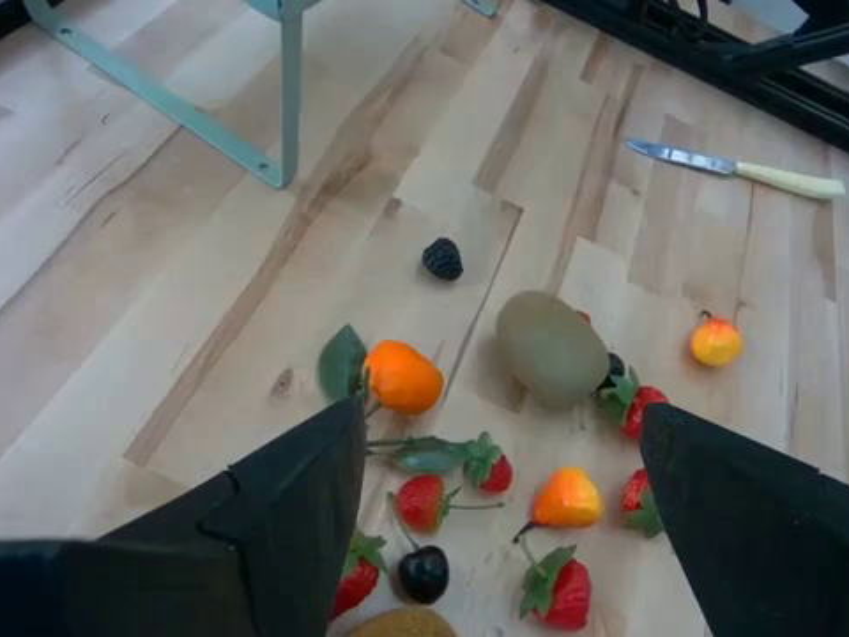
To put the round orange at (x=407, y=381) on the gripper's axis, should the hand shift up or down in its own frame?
down

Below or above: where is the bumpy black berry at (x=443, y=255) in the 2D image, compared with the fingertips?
above

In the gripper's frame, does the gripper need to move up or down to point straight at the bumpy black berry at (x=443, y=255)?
down

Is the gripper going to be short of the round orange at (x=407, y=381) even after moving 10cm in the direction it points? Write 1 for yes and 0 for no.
1

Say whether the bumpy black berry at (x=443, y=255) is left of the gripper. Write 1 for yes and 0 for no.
1

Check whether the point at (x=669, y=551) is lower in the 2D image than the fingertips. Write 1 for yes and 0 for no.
1

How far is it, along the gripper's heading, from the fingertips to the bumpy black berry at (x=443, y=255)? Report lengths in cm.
25.3cm

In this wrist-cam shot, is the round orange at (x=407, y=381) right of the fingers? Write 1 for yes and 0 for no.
0

